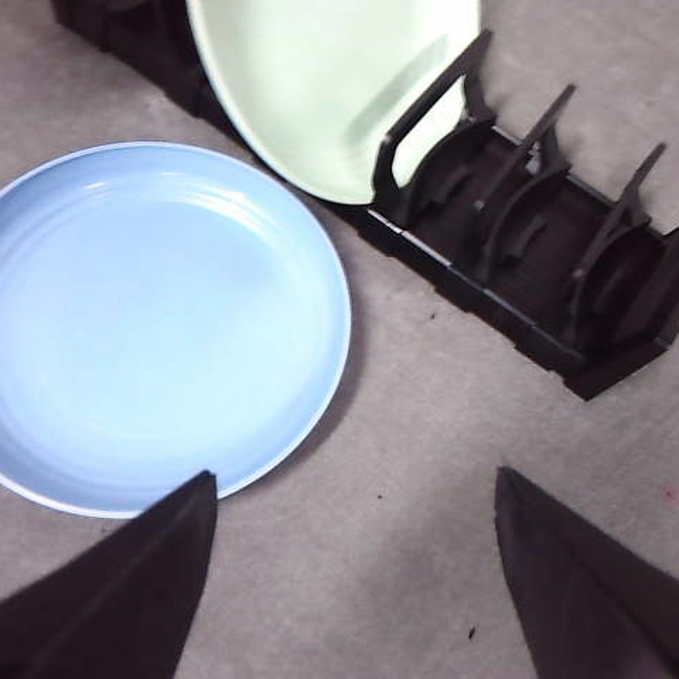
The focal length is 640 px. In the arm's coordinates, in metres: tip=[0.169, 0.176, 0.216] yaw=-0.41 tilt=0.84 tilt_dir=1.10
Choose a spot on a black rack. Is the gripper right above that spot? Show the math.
Black rack: at (577, 239)
Going straight down, the gripper lands at: (320, 587)
Error right in the image ≈ 0.149 m
Error up in the image ≈ 0.200 m
Image right, in the arm's axes = (cos(yaw), sin(yaw)) = (cos(-0.41), sin(-0.41)) = (0.917, -0.399)
Image up, in the arm's axes = (-sin(yaw), cos(yaw)) = (0.399, 0.917)
Move = error right × image right + error up × image up = 0.149 × (0.917, -0.399) + 0.200 × (0.399, 0.917) = (0.216, 0.124) m
Target = tip + move = (0.169, 0.176) + (0.216, 0.124) = (0.385, 0.300) m
Distance to move = √(0.216² + 0.124²) = 0.249 m
Lined up (within 0.02 m)? 0.249 ≥ 0.02, so no
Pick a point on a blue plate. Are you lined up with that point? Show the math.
Blue plate: at (137, 317)
Going straight down, the gripper lands at: (320, 587)
Error right in the image ≈ -0.100 m
Error up in the image ≈ 0.128 m
Image right, in the arm's axes = (cos(yaw), sin(yaw)) = (cos(-0.41), sin(-0.41)) = (0.917, -0.399)
Image up, in the arm's axes = (-sin(yaw), cos(yaw)) = (0.399, 0.917)
Move = error right × image right + error up × image up = -0.100 × (0.917, -0.399) + 0.128 × (0.399, 0.917) = (-0.041, 0.157) m
Target = tip + move = (0.169, 0.176) + (-0.041, 0.157) = (0.128, 0.333) m
Distance to move = √((-0.041)² + 0.157²) = 0.162 m
Lined up (within 0.02 m)? 0.162 ≥ 0.02, so no
